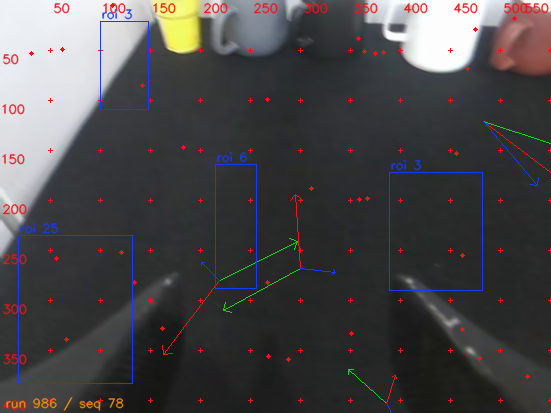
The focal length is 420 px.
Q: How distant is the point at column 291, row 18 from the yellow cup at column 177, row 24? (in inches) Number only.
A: 5.6
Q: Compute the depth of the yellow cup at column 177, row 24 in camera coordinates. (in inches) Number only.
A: 21.1
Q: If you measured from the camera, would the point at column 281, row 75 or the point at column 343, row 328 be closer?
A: point at column 343, row 328
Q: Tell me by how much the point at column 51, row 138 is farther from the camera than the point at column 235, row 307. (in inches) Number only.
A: 5.1
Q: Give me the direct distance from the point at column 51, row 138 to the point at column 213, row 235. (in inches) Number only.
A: 8.4
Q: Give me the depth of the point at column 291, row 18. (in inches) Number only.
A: 20.5
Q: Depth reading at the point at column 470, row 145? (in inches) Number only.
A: 16.5
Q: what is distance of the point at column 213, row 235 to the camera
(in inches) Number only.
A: 13.7
